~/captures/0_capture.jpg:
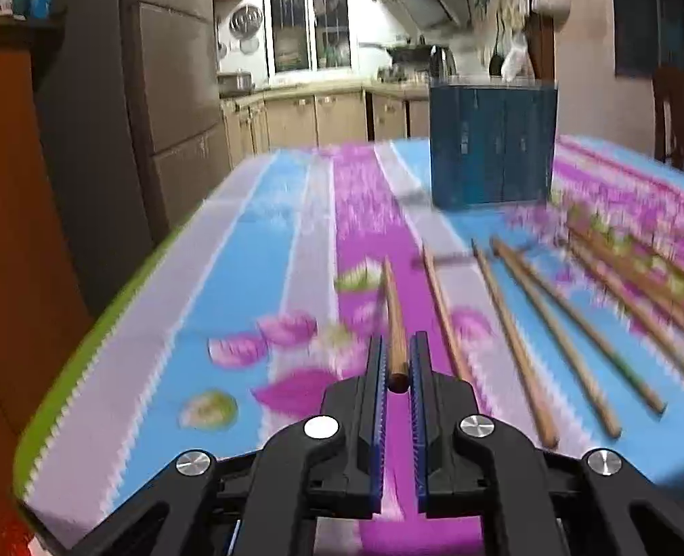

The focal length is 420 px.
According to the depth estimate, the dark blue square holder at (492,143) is 40.2 centimeters from the camera.
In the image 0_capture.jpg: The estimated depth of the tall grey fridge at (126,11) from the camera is 67.5 centimeters.
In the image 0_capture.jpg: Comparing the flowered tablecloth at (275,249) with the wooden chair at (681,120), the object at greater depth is the wooden chair.
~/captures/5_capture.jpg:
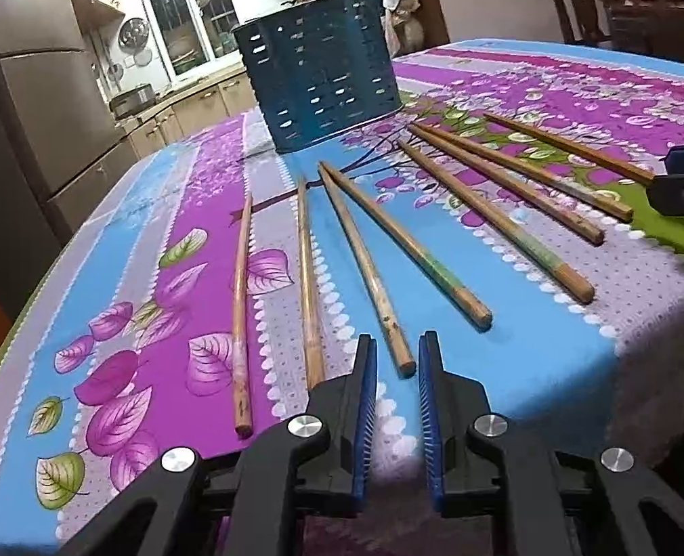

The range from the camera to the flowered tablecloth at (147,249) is 33.0 centimeters.
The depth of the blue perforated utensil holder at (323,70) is 37.1 centimeters.
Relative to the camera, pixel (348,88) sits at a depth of 38.6 centimeters.
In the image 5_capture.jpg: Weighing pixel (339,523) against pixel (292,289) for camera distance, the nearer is pixel (339,523).
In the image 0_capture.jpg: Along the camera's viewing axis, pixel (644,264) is 29.2 centimeters out.
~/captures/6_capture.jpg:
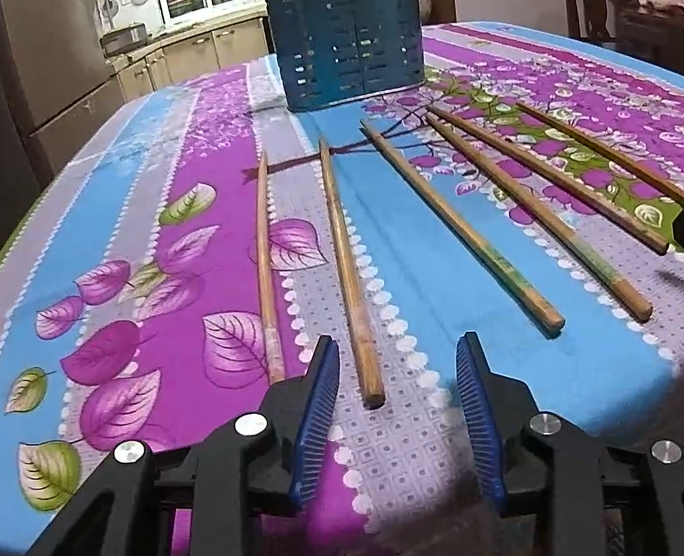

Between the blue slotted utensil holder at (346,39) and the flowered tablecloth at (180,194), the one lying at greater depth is the blue slotted utensil holder.
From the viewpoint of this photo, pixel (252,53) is 270.5 centimeters away.
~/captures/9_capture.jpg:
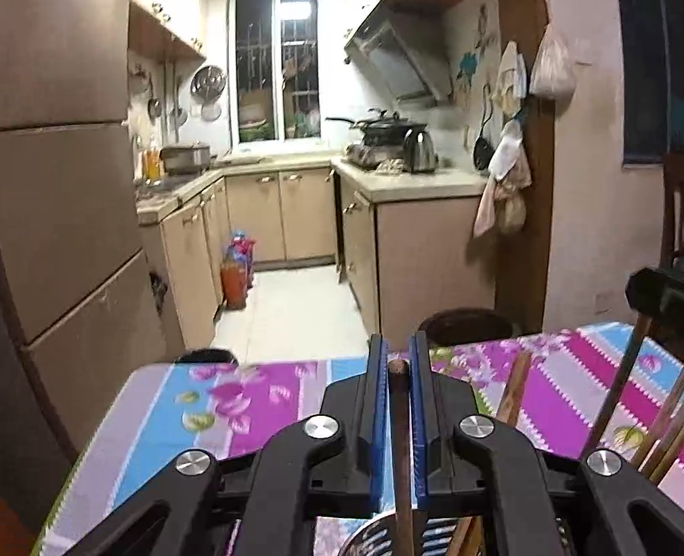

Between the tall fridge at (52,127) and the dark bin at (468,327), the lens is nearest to the tall fridge.
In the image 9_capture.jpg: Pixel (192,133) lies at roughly 299.0 centimeters from the camera.
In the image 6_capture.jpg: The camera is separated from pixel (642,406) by 10.7 centimeters.
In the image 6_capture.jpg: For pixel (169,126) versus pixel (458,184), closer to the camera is pixel (458,184).
